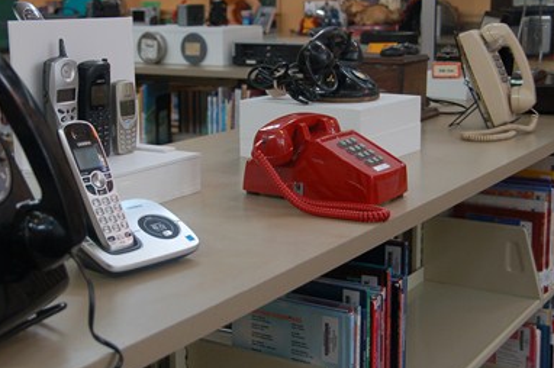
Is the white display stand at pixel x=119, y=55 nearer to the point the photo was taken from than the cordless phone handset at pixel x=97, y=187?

Nope

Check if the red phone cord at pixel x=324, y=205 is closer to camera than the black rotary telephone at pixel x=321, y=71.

Yep

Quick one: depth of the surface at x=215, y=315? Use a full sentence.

The distance from the camera to the surface at x=215, y=315 is 5.0 feet.

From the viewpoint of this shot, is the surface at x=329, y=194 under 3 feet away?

Nope

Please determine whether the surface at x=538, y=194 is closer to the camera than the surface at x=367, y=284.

Nope

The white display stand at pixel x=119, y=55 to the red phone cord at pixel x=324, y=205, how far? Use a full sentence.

The direct distance between the white display stand at pixel x=119, y=55 and the red phone cord at pixel x=324, y=205 works out to 1.2 feet.

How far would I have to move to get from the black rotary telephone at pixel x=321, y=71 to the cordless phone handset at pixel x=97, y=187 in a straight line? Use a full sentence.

The black rotary telephone at pixel x=321, y=71 and the cordless phone handset at pixel x=97, y=187 are 2.3 feet apart.

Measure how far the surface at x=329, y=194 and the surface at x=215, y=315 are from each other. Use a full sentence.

distance from the surface at x=329, y=194 to the surface at x=215, y=315 is roughly 1.4 feet

